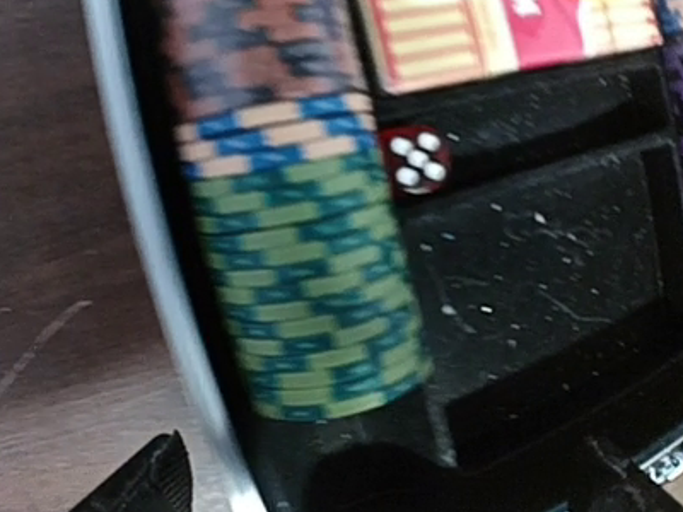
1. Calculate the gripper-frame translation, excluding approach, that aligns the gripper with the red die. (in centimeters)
0.8 cm right, 3.6 cm up
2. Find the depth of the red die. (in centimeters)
13.1 cm
